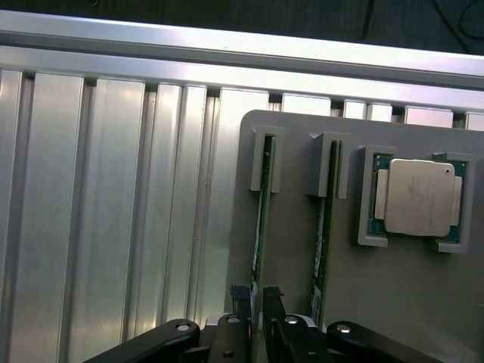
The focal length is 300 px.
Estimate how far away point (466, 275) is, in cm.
18.1
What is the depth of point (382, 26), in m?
1.052
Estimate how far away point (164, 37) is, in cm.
19.0
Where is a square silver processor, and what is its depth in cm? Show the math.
Pixel: (414, 207)
Edges: (377, 194), (459, 201)
Apparent size = √((459 - 377)² + (201 - 194)²) = 82 px
Actual size ≈ 4.8 cm
Distance from the camera = focal length × actual size / apparent size = 300 × 4.8 / 82 = 17.6 cm
